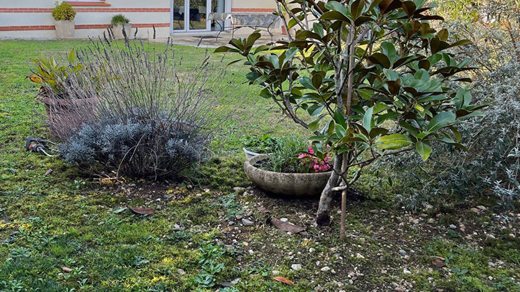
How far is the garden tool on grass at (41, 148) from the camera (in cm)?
440.6
